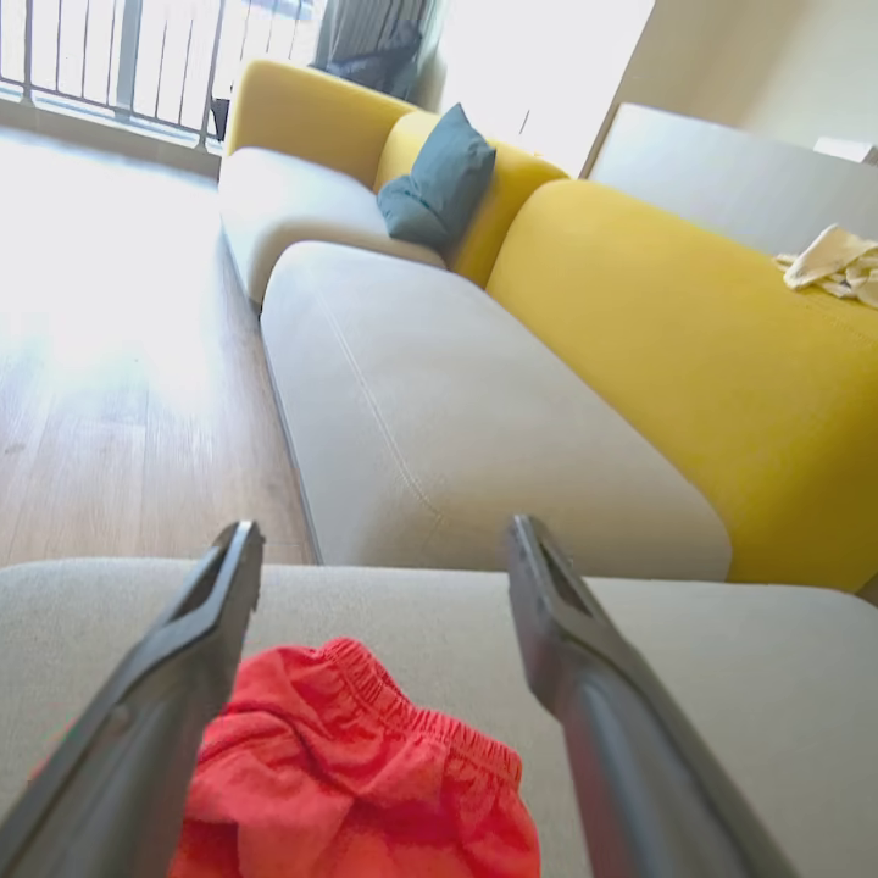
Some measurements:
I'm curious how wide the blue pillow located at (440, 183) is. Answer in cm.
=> approximately 33.3 cm
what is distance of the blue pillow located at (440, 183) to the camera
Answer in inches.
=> approximately 65.2 in
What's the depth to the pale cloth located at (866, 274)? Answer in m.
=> approximately 0.841 m
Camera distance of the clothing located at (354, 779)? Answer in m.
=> approximately 0.257 m
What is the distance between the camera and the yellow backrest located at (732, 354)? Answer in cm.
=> approximately 90.3 cm
